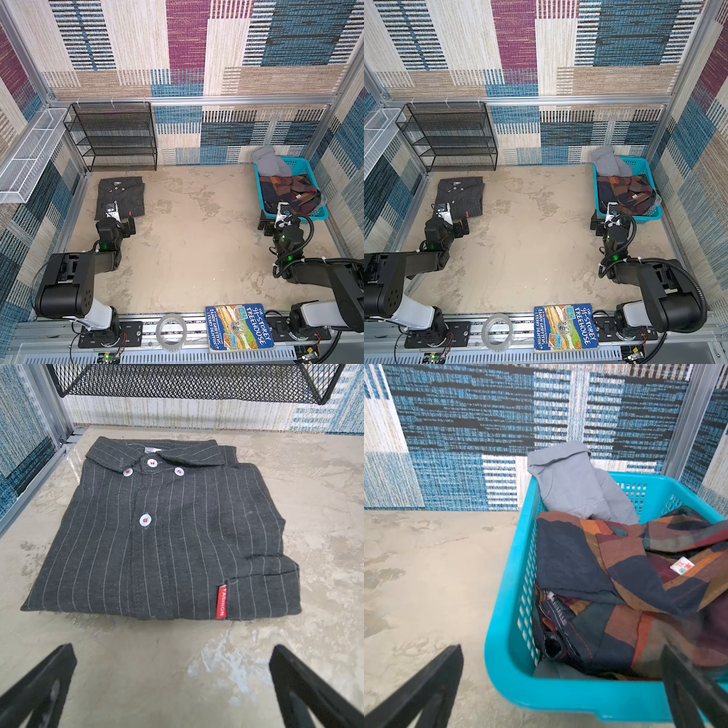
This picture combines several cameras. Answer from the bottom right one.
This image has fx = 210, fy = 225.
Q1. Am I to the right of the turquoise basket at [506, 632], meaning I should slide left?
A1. Yes.

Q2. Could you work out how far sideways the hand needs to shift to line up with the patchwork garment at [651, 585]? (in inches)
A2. 3 inches right.

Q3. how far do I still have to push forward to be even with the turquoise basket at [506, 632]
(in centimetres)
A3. Approximately 3 centimetres.

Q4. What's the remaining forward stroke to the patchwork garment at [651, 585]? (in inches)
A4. Approximately 3 inches.

